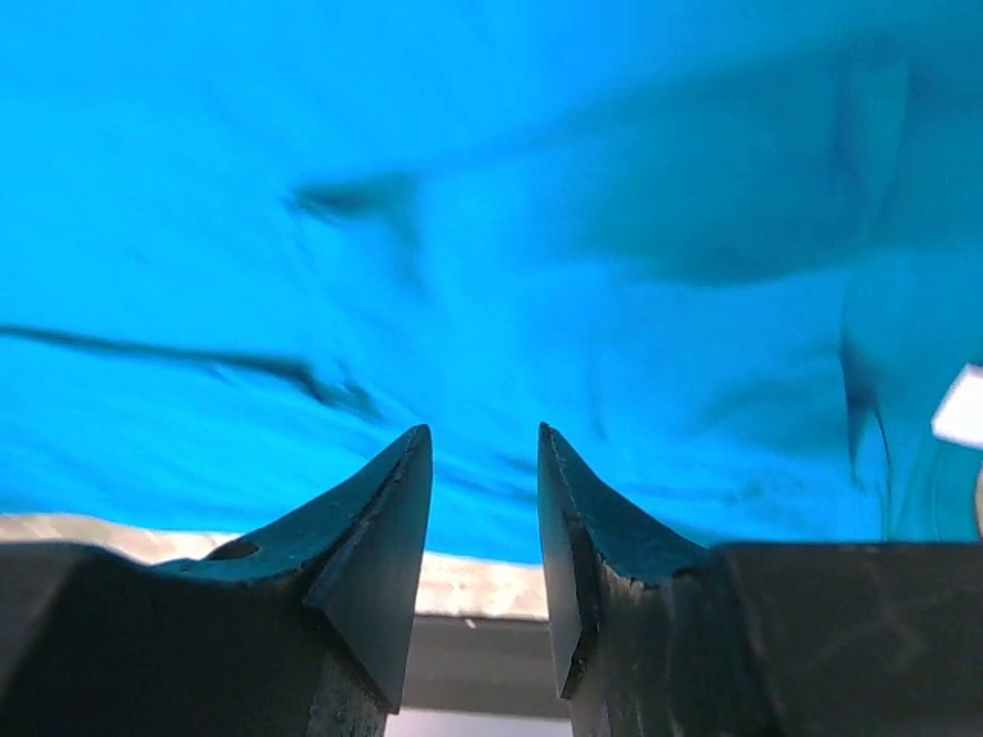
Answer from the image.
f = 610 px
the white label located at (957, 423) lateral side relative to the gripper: Right.
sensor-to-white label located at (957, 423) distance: 19.7 centimetres.
